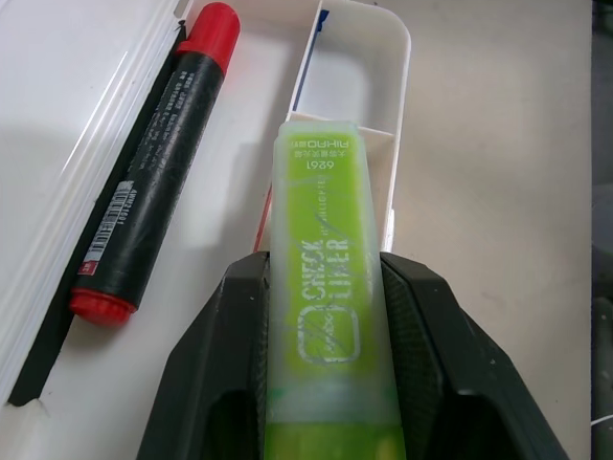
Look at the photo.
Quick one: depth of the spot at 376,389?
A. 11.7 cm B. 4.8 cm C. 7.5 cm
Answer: C
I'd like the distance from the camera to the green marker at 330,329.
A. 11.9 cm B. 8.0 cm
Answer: B
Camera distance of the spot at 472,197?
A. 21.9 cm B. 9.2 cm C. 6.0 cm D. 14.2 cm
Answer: D
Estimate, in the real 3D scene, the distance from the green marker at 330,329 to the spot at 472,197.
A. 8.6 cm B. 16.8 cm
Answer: A
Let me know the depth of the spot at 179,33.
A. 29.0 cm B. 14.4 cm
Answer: B
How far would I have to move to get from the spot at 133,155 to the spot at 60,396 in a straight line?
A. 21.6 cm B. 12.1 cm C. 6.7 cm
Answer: C
